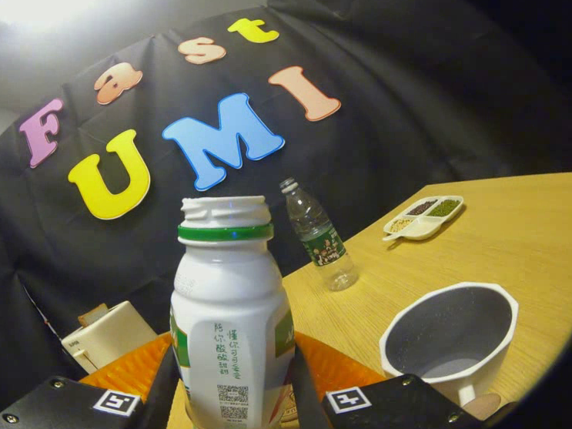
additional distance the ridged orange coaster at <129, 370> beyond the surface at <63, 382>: 30 mm
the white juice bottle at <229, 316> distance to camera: 84 mm
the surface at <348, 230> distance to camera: 784 mm
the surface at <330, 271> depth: 407 mm
